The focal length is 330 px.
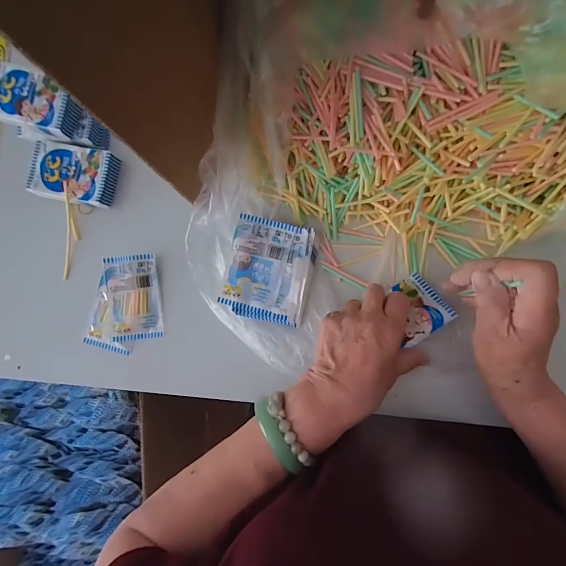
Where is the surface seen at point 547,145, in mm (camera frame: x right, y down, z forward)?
(244, -127, 305)

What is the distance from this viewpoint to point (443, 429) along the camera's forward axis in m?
0.348

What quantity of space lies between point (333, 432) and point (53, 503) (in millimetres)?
504

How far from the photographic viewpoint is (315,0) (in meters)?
0.298

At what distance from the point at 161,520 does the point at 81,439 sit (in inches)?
12.49

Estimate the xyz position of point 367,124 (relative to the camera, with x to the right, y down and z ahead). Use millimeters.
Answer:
(82, -154, 320)

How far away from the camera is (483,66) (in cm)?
29.5

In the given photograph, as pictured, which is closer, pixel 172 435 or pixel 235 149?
pixel 235 149

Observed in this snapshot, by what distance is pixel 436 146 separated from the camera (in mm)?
324

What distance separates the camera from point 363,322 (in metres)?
0.307

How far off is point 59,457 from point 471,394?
0.603 metres

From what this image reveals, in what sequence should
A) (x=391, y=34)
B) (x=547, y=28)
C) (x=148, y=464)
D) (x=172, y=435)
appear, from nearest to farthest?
(x=547, y=28) → (x=391, y=34) → (x=148, y=464) → (x=172, y=435)

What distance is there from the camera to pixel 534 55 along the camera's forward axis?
0.255 m

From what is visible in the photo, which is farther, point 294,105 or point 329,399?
point 294,105

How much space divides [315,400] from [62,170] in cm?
41.8

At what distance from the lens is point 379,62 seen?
0.309 meters

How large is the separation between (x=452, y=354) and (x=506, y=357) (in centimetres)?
8.1

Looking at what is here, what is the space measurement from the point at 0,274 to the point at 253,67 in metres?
0.456

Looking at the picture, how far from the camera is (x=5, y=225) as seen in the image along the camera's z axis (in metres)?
0.480

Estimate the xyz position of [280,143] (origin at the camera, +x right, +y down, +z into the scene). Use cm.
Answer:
(-0.2, -14.7, 34.9)

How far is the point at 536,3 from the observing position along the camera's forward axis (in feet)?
0.758

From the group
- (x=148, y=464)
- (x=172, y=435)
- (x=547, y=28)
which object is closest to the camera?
(x=547, y=28)

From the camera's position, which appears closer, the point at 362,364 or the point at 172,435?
the point at 362,364
